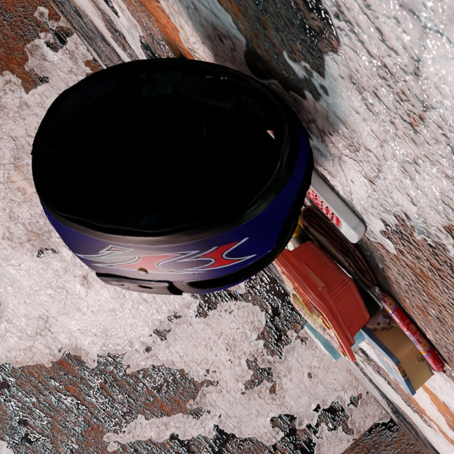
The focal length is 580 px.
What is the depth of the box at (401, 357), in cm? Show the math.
Edges: (367, 323), (426, 381)
Real size: about 13.4 cm
Size in pixels = sqrt((426 - 367)^2 + (381 - 323)^2) = 83 px
Depth = focal length * real size / size in pixels = 580 * 13.4 / 83 = 93.6 cm
